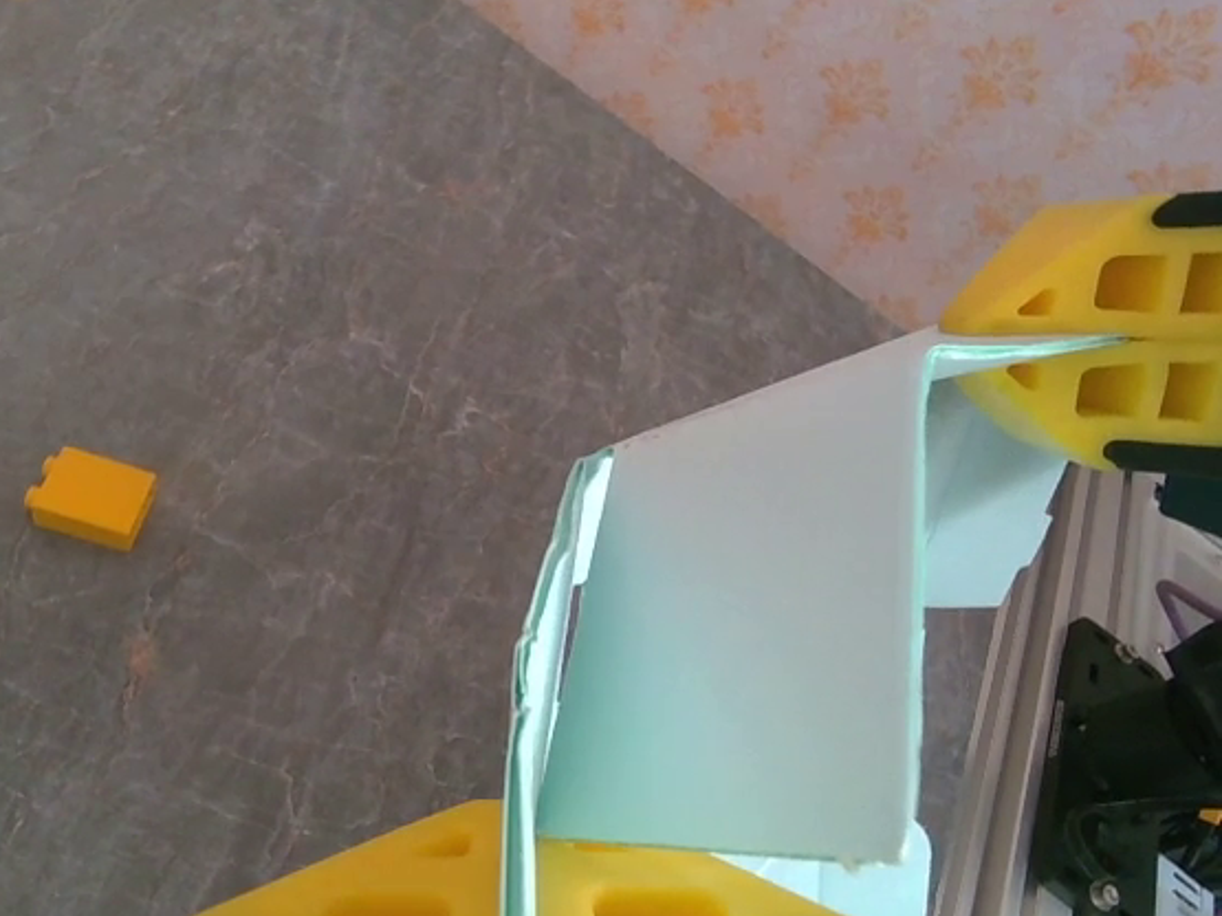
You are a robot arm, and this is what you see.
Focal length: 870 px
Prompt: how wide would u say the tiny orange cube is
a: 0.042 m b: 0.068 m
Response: a

